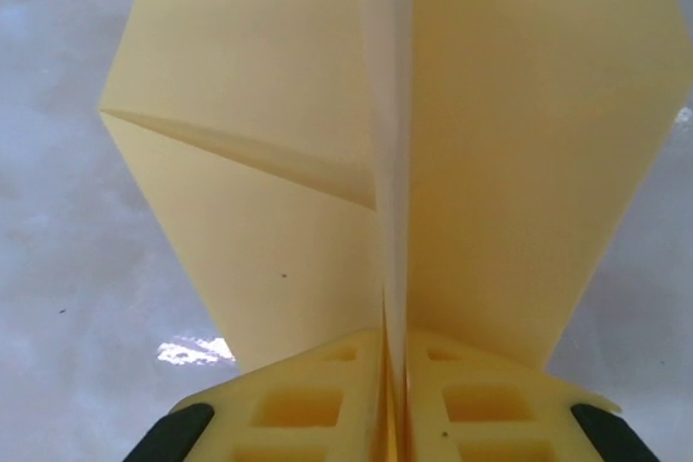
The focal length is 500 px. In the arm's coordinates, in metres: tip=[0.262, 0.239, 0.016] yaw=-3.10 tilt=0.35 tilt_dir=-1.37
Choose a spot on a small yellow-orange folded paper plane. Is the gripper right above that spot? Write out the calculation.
Small yellow-orange folded paper plane: pixel (518, 96)
Where the gripper would land: (397, 331)
Gap right in the image ≈ 0.023 m
Gap up in the image ≈ 0.048 m
Image right, in the arm's axes = (cos(yaw), sin(yaw)) = (cos(-3.10), sin(-3.10)) = (-0.999, -0.042)
Image up, in the arm's axes = (-sin(yaw), cos(yaw)) = (0.042, -0.999)
Move = gap right × image right + gap up × image up = 0.023 × (-0.999, -0.042) + 0.048 × (0.042, -0.999) = (-0.021, -0.049) m
Target = tip + move = (0.262, 0.239) + (-0.021, -0.049) = (0.241, 0.190) m
Distance to move = √((-0.021)² + (-0.049)²) = 0.053 m
Lined up (within 0.02 m)? 0.053 ≥ 0.02, so no
